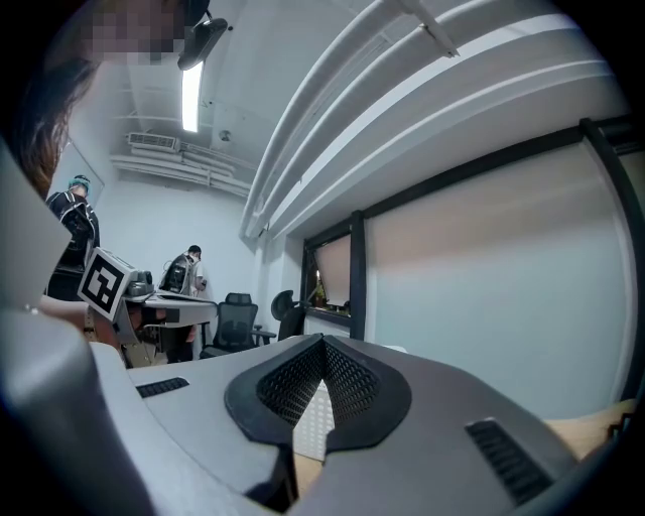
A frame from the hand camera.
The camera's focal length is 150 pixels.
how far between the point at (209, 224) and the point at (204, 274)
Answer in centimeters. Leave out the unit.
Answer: 87.5
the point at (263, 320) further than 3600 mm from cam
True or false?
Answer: False
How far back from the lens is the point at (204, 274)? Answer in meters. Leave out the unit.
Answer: 2.071
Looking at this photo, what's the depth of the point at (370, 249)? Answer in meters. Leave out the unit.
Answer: 1.181
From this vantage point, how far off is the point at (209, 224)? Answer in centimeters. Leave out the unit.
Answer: 224.8
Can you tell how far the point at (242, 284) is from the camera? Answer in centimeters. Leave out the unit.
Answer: 240.3
